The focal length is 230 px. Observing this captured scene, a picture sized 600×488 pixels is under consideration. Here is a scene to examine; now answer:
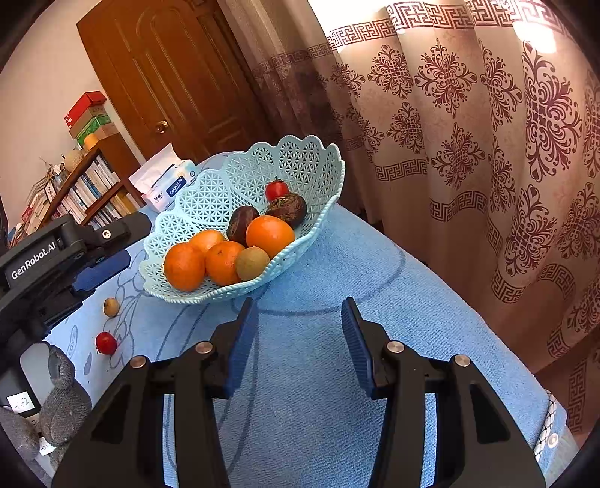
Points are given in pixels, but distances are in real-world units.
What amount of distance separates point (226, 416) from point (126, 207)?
1.344 metres

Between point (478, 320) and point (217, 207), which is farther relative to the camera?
point (217, 207)

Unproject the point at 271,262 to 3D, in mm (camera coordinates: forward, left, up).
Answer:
(124, 14, -9)

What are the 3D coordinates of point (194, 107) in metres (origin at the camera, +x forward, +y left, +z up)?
(1.011, 0.570, 0.760)

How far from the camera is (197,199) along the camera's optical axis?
27.0 centimetres

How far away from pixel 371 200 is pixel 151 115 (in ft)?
4.189

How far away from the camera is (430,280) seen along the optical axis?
5.21 inches

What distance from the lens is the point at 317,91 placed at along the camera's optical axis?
73.9 centimetres

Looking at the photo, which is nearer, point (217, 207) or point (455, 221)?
point (217, 207)

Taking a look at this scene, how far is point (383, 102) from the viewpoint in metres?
0.462

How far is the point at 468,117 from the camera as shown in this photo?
0.288 metres

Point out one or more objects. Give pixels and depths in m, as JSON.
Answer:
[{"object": "small red tomato", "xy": [276, 190], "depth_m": 0.235}, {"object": "brownish kiwi-like fruit", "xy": [252, 264], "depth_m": 0.161}, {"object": "basket", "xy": [300, 165], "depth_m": 0.243}]

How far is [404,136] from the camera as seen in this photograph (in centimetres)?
51.7

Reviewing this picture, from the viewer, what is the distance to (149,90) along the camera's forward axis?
2.803ft

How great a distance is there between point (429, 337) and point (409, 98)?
57.2 centimetres

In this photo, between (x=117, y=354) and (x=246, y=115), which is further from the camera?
(x=246, y=115)

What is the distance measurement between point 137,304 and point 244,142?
1.183m

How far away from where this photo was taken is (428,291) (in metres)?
0.126
